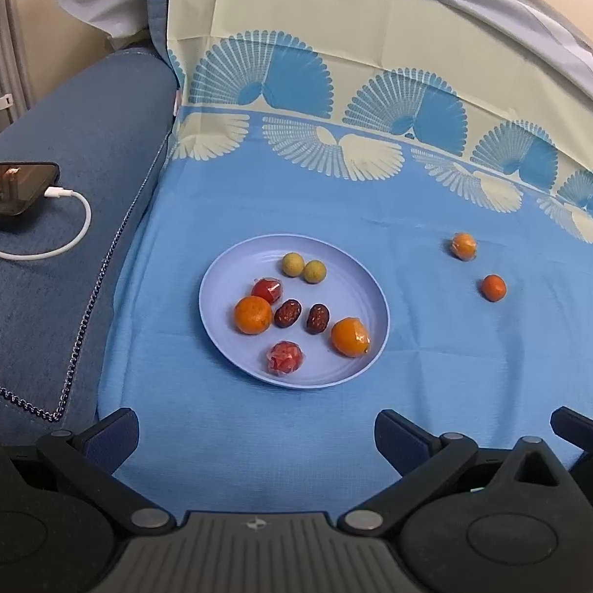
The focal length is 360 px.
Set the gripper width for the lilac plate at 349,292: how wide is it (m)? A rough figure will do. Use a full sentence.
The estimated width of the lilac plate at 349,292 is 0.20 meters.

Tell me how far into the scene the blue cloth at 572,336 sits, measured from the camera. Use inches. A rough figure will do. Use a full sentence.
The blue cloth at 572,336 has a depth from the camera of 16 inches.

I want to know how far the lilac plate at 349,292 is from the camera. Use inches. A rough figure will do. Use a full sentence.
In this image, the depth of the lilac plate at 349,292 is roughly 16 inches.

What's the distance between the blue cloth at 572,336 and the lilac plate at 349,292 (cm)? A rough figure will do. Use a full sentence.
Measured point to point, the blue cloth at 572,336 and the lilac plate at 349,292 are 39 centimeters apart.

